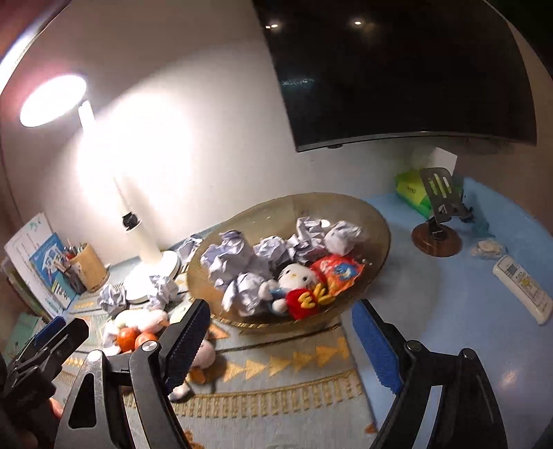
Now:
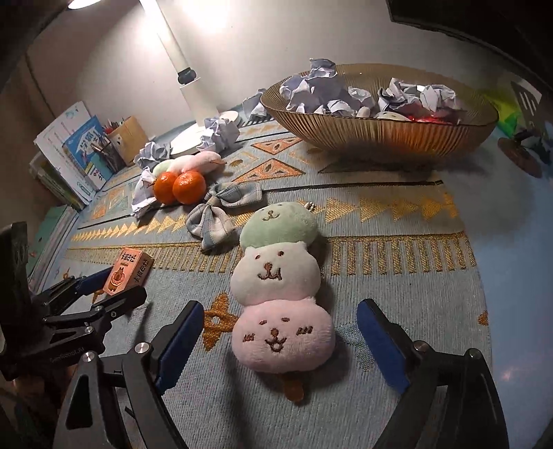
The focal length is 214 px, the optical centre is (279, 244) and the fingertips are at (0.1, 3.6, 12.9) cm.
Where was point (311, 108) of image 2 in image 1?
[226, 282]
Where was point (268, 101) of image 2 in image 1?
[194, 270]
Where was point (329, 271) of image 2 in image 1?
[250, 414]
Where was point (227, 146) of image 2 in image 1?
[171, 300]
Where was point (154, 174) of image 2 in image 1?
[116, 326]
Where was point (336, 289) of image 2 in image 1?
[255, 426]
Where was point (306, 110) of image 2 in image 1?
[223, 283]
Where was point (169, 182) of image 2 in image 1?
[130, 340]
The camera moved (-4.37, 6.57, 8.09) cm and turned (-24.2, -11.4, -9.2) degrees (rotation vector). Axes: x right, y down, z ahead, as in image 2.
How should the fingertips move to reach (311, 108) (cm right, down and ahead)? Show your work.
Same point in image 1: (226, 282)
Lens distortion: too large to triangulate
Estimated depth ≈ 18.1 cm
Right of the camera ≈ 3.2 cm
Down from the camera ≈ -13.7 cm
Offset = (right, down, depth) − fingertips = (3.2, -13.7, 18.1) − (0.1, 3.6, 12.9) = (3.1, -17.3, 5.2) cm
If I closed now, would that point be between the fingertips? no
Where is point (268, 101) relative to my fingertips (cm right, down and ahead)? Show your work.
Same point in image 1: (194, 270)
Lens distortion: too large to triangulate
Estimated depth ≈ 20.3 cm
Right of the camera ≈ -1.2 cm
Down from the camera ≈ -16.4 cm
Offset = (right, down, depth) − fingertips = (-1.2, -16.4, 20.3) − (0.1, 3.6, 12.9) = (-1.3, -20.0, 7.4) cm
If I closed now, would that point be between the fingertips? no
